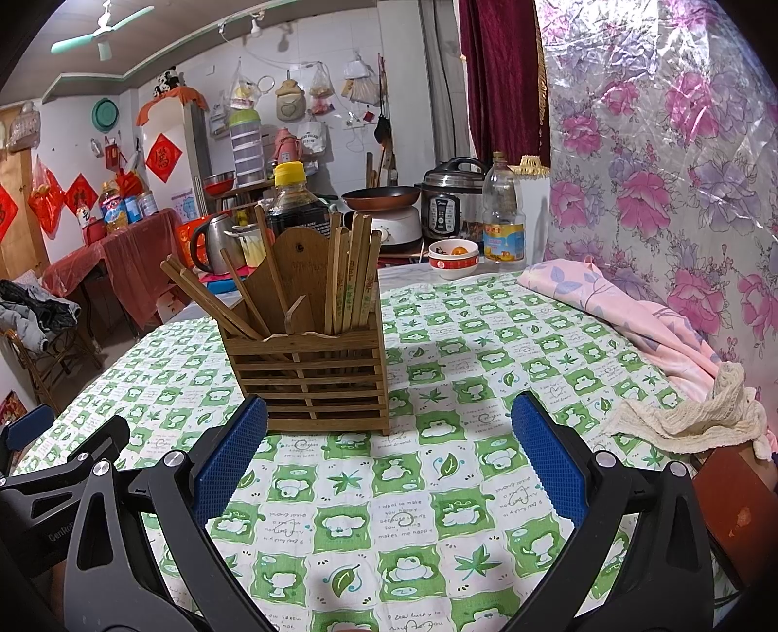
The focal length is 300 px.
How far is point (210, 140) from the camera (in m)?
1.934
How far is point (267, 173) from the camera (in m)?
1.949
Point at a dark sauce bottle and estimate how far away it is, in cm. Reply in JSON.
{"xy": [297, 204], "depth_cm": 28.2}
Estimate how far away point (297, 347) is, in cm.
24.0
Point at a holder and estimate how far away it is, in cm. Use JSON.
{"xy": [311, 379], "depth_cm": 25.3}
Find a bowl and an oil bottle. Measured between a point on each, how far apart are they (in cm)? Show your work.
Bowl: at (453, 257), depth ~ 63.5 cm
Oil bottle: at (503, 219), depth ~ 65.7 cm
Offset in the image plane ~ 17.0 cm
Depth offset = 65.7 - 63.5 = 2.2 cm
Straight-line distance = sqrt(offset in the image plane**2 + depth offset**2) = sqrt(17.0**2 + 2.2**2) = 17.1 cm
